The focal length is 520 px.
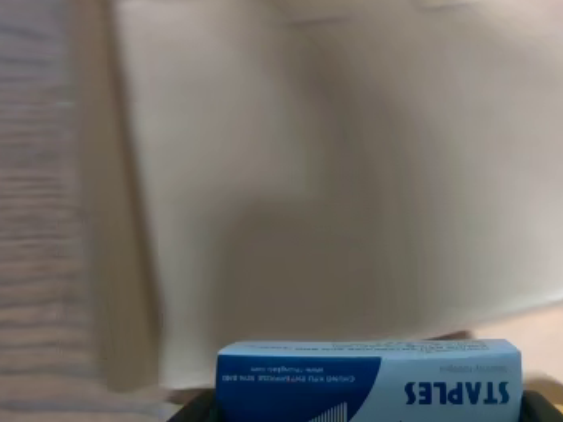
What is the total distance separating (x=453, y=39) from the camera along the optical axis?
7.47 inches

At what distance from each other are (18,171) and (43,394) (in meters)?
0.111

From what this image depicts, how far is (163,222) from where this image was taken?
6.91 inches

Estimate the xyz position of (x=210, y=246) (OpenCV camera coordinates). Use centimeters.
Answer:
(-2.2, 1.2, 17.3)

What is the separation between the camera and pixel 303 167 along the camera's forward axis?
0.588 ft

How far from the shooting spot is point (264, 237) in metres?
0.173

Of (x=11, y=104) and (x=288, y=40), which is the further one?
(x=11, y=104)

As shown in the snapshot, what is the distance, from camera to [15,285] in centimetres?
26.9

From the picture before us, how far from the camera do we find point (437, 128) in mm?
181

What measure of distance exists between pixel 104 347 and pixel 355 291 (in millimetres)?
146

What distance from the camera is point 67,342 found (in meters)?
0.260

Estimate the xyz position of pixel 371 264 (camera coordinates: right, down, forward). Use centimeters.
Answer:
(3.0, 1.8, 16.9)

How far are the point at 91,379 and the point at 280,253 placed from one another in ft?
0.450

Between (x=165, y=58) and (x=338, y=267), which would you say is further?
(x=165, y=58)

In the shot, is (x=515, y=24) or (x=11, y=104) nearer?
(x=515, y=24)

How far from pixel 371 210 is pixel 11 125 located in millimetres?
210

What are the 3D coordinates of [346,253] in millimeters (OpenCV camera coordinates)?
(22, 14, 171)

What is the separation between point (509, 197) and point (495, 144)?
2.0cm

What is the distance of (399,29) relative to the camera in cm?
19.2

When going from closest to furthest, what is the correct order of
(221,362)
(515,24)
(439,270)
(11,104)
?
(221,362) < (439,270) < (515,24) < (11,104)

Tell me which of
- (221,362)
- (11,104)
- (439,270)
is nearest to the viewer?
(221,362)

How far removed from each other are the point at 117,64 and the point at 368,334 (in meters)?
0.125

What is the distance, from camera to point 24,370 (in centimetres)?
25.8
